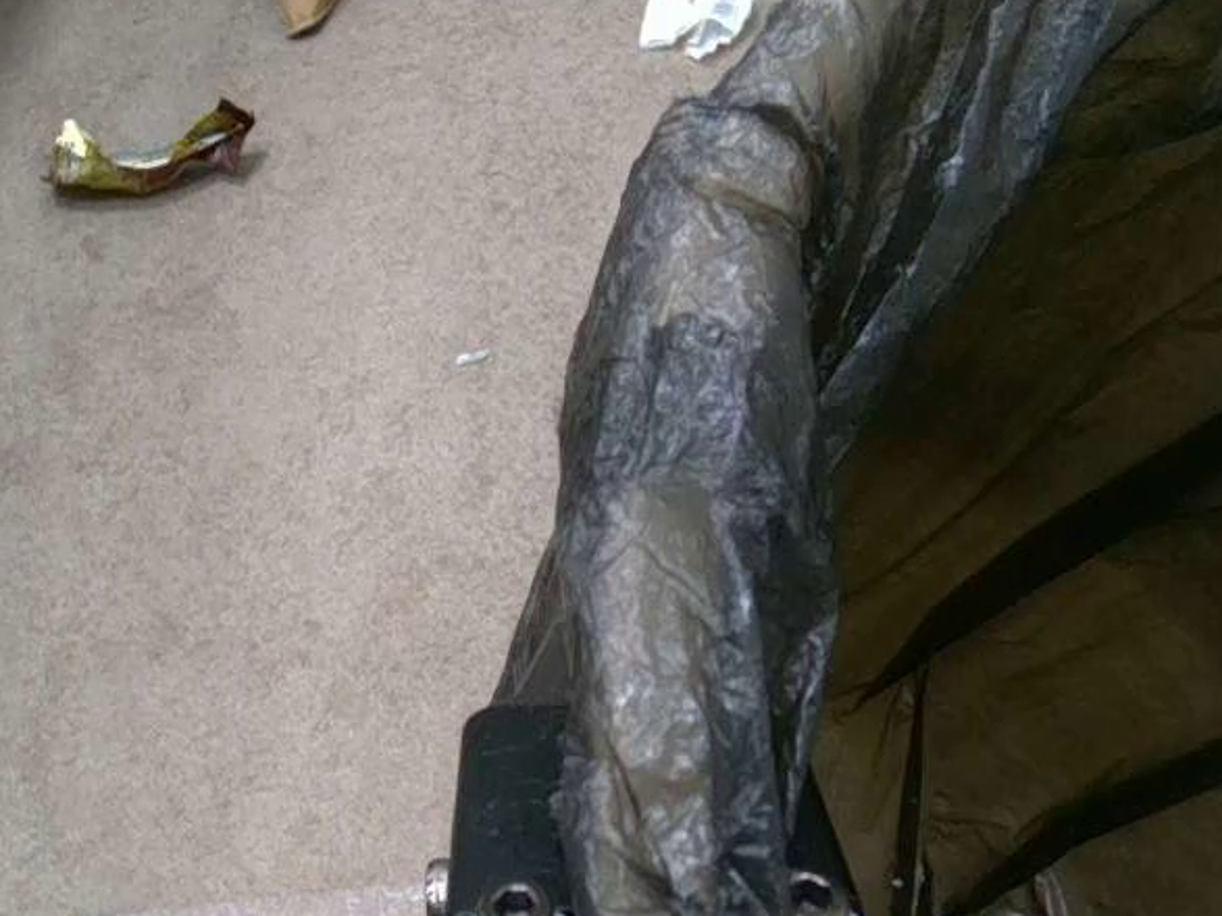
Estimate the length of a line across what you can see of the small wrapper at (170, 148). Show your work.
True span ≈ 16.5 cm
Endpoints: (51, 163), (241, 140)
Apparent span = √((241 - 51)² + (163 - 140)²) = 191 px
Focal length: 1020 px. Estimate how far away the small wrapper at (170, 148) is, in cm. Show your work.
Depth = focal length × true span / apparent span = 1020 × 16.5 / 191 = 88.1 cm
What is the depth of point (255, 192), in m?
0.894
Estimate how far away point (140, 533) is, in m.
0.686
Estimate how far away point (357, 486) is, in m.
0.694
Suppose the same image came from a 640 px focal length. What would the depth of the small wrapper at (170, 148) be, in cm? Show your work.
Depth = focal length × true span / apparent span = 640 × 16.5 / 191 = 55.3 cm
